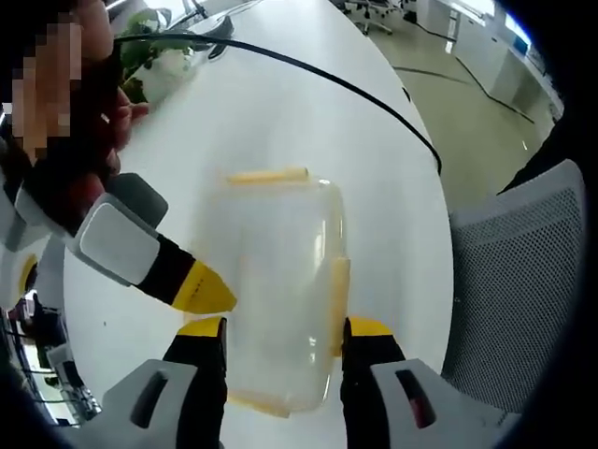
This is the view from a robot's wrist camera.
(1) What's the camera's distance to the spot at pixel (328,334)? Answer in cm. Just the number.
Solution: 16
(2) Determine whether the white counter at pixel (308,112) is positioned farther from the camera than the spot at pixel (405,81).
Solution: No
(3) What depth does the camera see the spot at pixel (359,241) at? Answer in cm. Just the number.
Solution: 18
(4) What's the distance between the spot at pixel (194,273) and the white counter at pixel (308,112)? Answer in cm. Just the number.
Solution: 25
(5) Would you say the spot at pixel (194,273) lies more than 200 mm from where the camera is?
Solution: No
